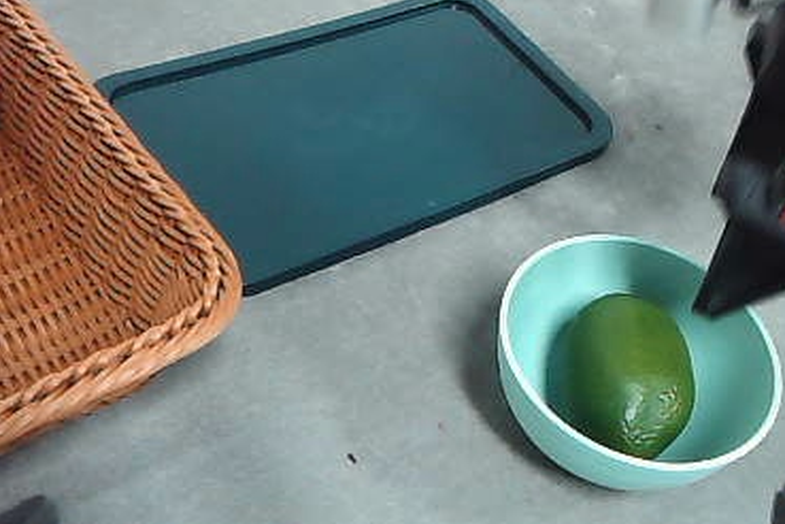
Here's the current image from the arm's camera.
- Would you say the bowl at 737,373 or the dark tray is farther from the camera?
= dark tray
